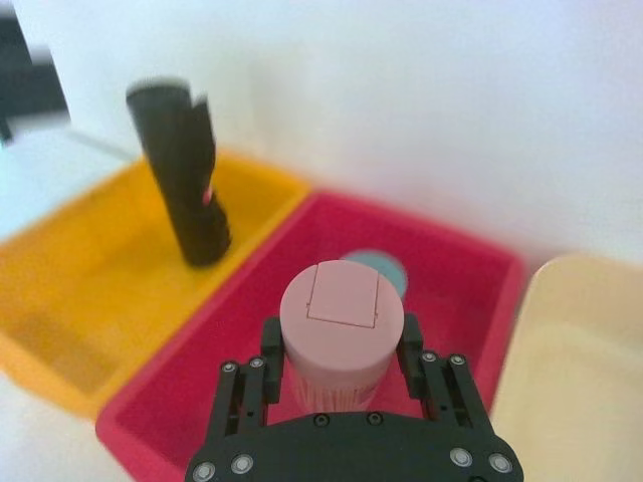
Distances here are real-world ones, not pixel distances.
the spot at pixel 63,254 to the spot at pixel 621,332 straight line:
468 millimeters.
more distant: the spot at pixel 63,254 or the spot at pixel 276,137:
The spot at pixel 276,137.
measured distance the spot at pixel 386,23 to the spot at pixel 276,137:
169 millimeters.
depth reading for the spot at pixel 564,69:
247 millimeters.
